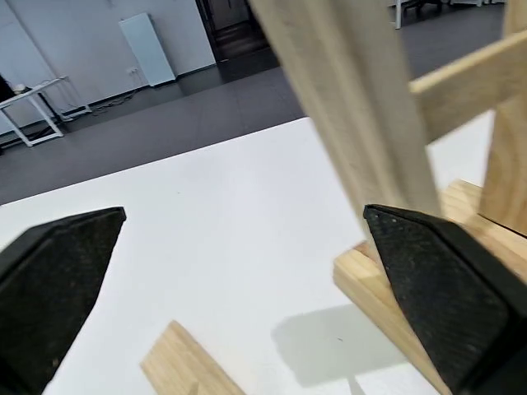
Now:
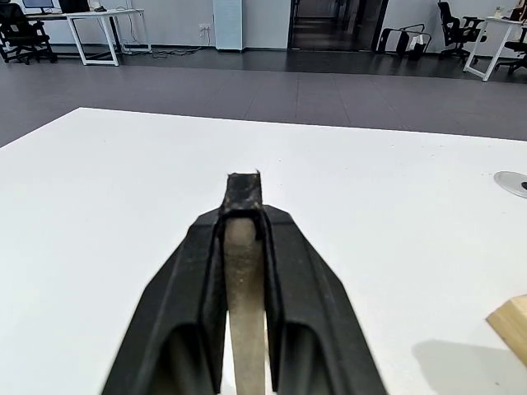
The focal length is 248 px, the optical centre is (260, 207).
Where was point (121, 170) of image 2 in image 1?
hidden
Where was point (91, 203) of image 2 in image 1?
hidden
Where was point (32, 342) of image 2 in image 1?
out of view
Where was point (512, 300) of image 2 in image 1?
[338, 262]
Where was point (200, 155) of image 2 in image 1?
hidden
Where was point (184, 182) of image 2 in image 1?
hidden
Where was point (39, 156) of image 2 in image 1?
out of view
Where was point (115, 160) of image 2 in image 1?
hidden
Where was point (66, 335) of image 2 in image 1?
out of view
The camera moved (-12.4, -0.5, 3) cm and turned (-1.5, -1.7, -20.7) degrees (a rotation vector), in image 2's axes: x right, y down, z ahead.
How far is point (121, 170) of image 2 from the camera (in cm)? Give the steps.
Same point in image 1: hidden, so can't triangulate
Depth: about 34.5 cm
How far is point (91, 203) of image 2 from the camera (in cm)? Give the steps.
Same point in image 1: hidden, so can't triangulate
Depth: about 28.8 cm
